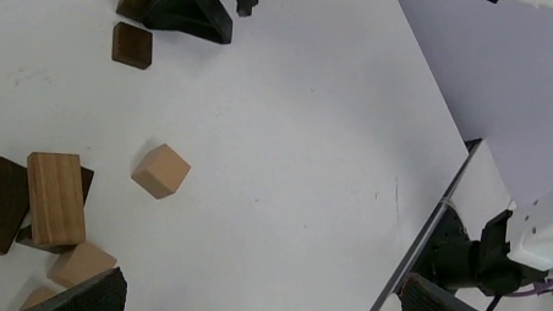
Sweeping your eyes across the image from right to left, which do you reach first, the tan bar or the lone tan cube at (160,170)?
The lone tan cube
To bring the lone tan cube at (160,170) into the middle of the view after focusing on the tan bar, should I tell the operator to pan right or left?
Right
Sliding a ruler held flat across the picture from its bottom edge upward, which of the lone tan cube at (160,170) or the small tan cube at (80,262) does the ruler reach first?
The small tan cube
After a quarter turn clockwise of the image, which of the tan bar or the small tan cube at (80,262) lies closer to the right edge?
The tan bar
